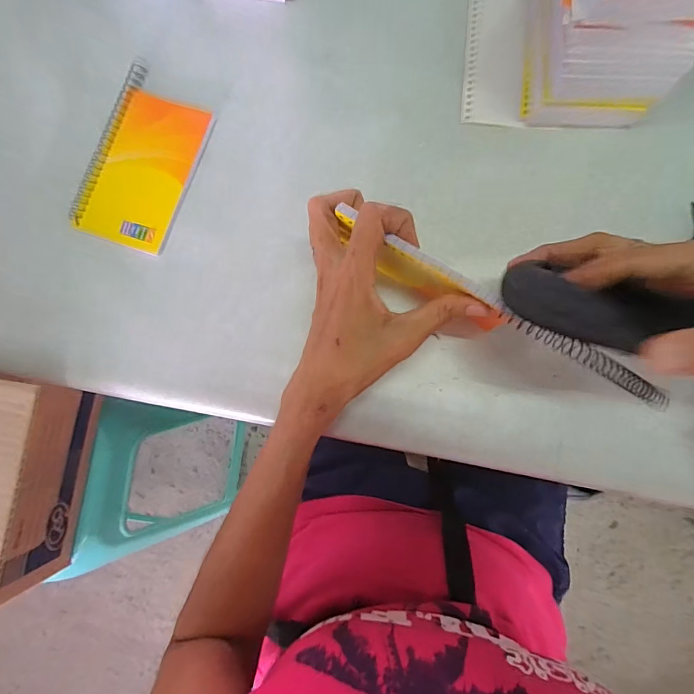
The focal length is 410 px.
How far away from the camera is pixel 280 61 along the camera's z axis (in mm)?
352

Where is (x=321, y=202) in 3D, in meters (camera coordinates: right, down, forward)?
(-0.016, -0.090, 0.256)

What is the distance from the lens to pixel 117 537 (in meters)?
0.61

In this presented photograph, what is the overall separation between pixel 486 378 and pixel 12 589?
0.57 m

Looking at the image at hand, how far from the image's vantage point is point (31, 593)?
37.64 inches

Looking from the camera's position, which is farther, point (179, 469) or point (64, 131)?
point (179, 469)

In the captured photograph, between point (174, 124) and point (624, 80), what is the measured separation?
34.6cm

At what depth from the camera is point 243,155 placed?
34.6 centimetres

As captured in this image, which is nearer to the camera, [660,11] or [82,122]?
[660,11]

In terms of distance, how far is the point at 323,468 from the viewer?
495mm

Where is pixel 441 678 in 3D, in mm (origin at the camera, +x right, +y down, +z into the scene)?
(53, 186, 231)

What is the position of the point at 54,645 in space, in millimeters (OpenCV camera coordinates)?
(-741, 755, 1039)

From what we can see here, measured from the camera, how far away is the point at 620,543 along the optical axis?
1.01 m

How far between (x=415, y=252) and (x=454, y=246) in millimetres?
92

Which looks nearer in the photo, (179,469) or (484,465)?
(484,465)

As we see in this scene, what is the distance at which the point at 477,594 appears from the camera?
34.2 centimetres

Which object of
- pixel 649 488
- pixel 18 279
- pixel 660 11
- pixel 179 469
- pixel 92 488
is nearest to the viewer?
pixel 660 11

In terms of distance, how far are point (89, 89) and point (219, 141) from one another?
0.14 metres

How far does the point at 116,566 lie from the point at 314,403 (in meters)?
1.13

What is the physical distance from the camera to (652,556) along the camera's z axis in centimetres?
100.2

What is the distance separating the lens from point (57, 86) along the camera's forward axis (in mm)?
368

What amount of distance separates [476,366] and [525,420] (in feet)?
0.18

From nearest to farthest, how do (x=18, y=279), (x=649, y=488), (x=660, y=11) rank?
(x=660, y=11) < (x=649, y=488) < (x=18, y=279)
